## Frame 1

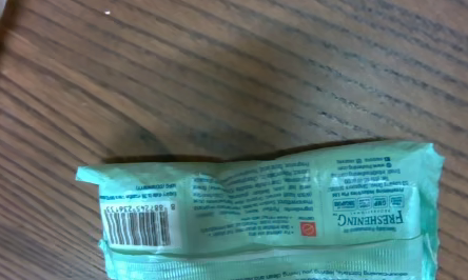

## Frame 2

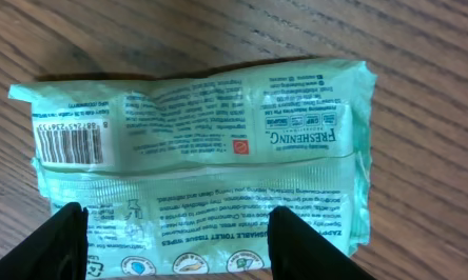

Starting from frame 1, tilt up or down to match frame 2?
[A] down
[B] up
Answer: [A]
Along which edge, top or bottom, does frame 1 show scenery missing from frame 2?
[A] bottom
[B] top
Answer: [B]
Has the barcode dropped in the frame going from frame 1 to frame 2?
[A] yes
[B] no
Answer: [B]
